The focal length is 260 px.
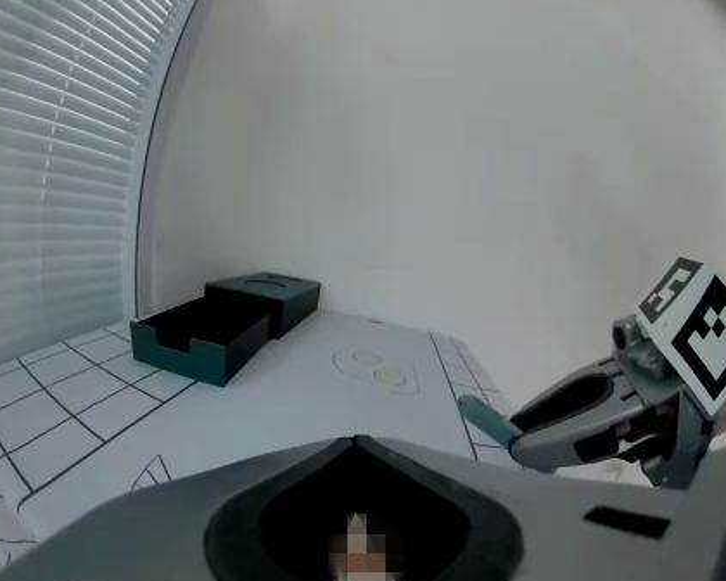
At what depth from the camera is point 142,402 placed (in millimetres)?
180

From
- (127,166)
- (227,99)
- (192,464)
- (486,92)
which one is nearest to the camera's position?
(192,464)

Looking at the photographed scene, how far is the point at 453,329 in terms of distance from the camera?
23.86 inches

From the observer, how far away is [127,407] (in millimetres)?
165

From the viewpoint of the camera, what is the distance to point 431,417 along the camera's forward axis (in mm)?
268

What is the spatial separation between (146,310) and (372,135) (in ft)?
1.96

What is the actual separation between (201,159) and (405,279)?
505mm

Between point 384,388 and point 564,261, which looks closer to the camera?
point 384,388

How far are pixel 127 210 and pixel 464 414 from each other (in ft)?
1.76

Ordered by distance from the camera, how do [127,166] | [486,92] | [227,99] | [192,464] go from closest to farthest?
[192,464] < [127,166] < [227,99] < [486,92]

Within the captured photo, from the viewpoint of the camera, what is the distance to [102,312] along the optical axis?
0.30 metres

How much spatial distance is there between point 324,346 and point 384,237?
30.5 cm

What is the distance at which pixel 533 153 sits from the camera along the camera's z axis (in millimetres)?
549

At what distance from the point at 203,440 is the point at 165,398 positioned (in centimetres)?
7.1

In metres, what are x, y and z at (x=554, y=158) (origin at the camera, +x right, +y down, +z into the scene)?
(0.476, -0.336, 0.546)

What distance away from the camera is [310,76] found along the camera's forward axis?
560 millimetres

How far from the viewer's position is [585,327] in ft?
1.91

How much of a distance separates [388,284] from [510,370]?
0.39 metres

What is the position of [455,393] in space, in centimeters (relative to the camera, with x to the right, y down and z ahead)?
(12.8, 13.9, 33.2)

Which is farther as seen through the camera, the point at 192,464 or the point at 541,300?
the point at 541,300

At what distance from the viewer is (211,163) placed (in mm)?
470

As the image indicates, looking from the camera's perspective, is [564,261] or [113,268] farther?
[564,261]

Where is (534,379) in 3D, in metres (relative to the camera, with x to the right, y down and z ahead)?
(0.459, 0.227, 0.603)
